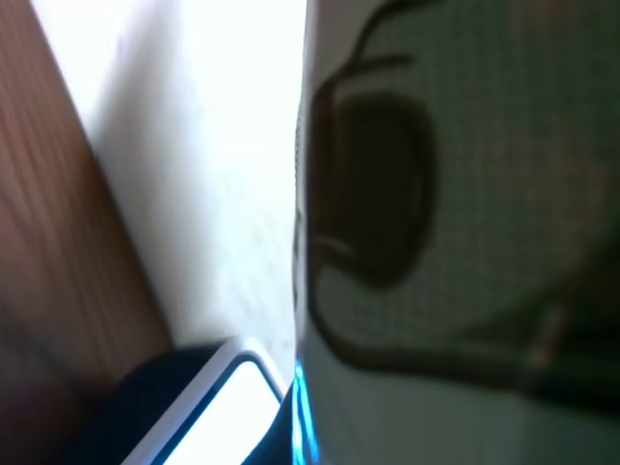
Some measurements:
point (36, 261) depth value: 22.7 cm
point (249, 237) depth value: 27.8 cm
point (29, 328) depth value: 21.4 cm
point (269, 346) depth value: 29.4 cm
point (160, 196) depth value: 28.8 cm
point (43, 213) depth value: 23.8 cm
